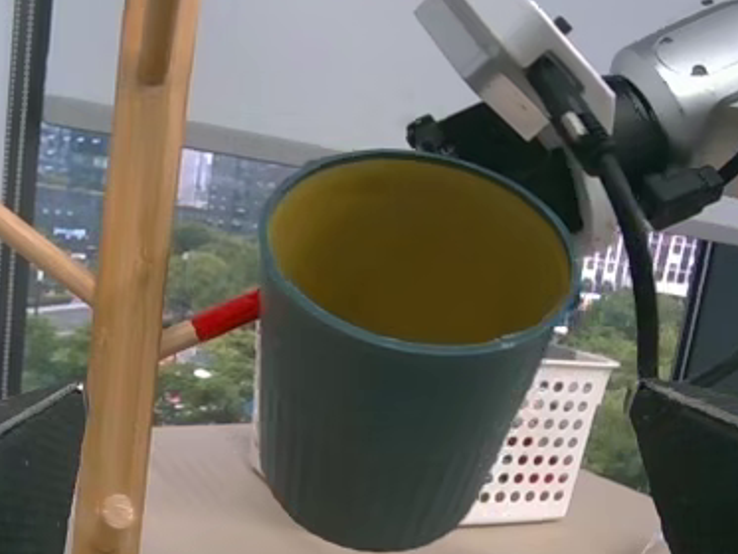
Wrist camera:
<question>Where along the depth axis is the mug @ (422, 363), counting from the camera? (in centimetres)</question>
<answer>18 centimetres</answer>
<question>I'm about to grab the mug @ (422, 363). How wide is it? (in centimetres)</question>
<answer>7 centimetres</answer>
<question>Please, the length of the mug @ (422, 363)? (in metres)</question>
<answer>0.11 metres</answer>
